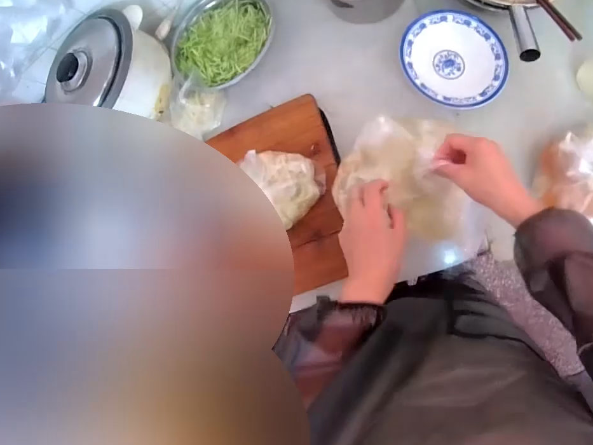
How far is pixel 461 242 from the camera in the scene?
539 mm

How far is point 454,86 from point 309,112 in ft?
0.76

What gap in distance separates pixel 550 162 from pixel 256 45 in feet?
1.70

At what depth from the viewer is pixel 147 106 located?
60.6cm

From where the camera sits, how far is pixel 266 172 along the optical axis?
567mm

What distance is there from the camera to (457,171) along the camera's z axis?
41.4 cm

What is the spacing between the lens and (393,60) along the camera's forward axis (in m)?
0.56

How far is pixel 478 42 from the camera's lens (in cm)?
53.0

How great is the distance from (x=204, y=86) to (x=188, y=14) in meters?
0.16

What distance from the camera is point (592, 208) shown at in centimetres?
43.9

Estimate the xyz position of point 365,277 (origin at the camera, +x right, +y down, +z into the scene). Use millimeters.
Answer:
(78, 62, 431)

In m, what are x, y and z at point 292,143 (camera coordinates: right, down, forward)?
(-0.010, -0.124, 0.615)

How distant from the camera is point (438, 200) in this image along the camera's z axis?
0.54 m

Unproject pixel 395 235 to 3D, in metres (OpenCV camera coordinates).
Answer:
(0.116, 0.015, 0.449)

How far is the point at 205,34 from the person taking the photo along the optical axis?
0.64 m
